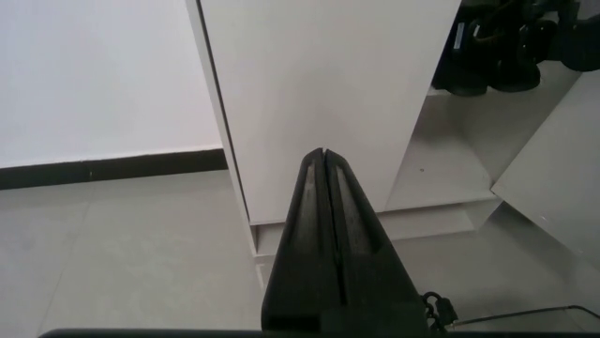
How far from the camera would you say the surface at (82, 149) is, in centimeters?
56.9
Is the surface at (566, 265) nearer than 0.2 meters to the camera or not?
no
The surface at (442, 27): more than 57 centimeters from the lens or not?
no
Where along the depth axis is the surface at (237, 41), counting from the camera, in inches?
9.4
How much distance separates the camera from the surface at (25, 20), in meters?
0.413
